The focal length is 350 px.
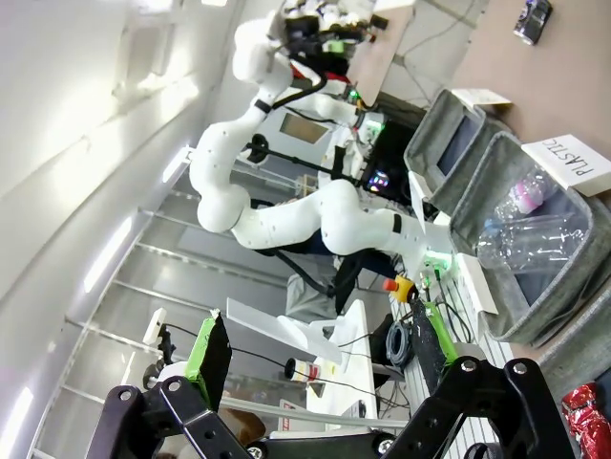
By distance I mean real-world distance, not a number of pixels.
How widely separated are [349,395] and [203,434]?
1.073 meters

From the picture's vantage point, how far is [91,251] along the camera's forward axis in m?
2.641

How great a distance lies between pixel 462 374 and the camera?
0.092m

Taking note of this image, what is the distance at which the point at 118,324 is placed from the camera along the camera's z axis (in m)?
2.611

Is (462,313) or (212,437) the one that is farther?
(462,313)

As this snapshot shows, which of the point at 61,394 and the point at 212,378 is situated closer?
the point at 212,378

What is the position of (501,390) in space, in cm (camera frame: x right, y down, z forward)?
(6.1, 4.6, 8.6)

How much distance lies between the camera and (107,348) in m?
2.408

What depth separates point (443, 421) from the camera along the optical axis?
0.248ft

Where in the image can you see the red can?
(587, 426)

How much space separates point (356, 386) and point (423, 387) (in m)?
0.258

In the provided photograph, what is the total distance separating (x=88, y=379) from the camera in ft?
7.070

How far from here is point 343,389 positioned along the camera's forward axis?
109.6 centimetres

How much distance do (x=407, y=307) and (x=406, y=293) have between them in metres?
0.075

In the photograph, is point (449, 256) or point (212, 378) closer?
point (212, 378)

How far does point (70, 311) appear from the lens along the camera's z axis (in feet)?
7.939

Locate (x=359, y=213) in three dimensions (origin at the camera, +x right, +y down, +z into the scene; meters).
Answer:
(0.144, -0.063, 0.832)

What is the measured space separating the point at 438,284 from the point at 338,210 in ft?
1.005
